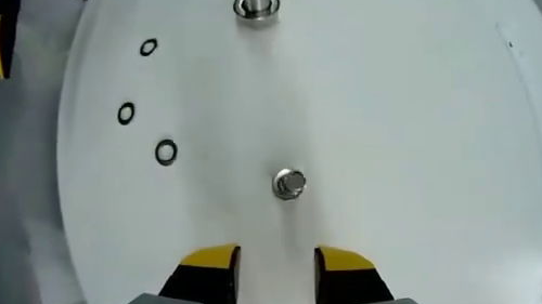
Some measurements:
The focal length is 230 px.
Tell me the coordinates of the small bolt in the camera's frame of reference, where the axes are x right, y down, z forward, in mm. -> (12, 23, 141)
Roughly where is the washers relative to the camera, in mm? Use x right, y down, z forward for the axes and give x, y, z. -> (-73, 3, 151)
